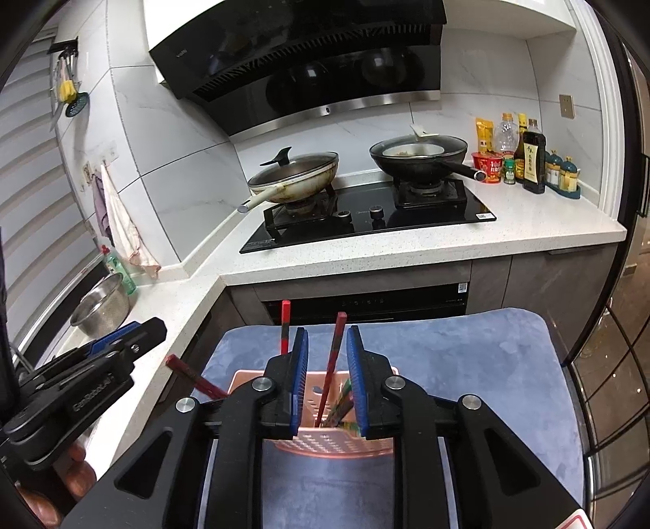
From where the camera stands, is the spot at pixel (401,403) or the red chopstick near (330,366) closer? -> The spot at pixel (401,403).
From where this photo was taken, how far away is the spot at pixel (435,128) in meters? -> 0.836 m.
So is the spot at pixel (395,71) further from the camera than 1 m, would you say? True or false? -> False.
